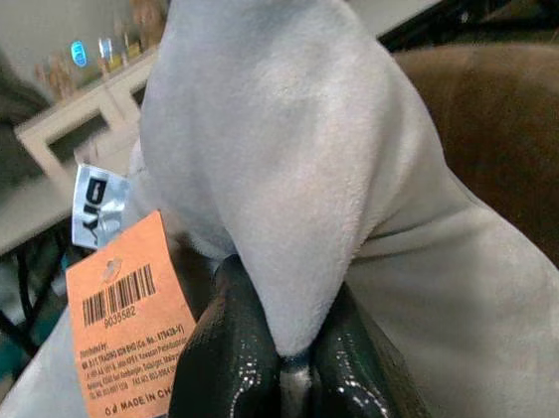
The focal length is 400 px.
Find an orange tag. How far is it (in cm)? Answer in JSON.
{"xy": [126, 333], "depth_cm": 10.8}
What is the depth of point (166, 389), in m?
0.100
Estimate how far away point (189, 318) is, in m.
0.099
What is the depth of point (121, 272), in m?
0.114
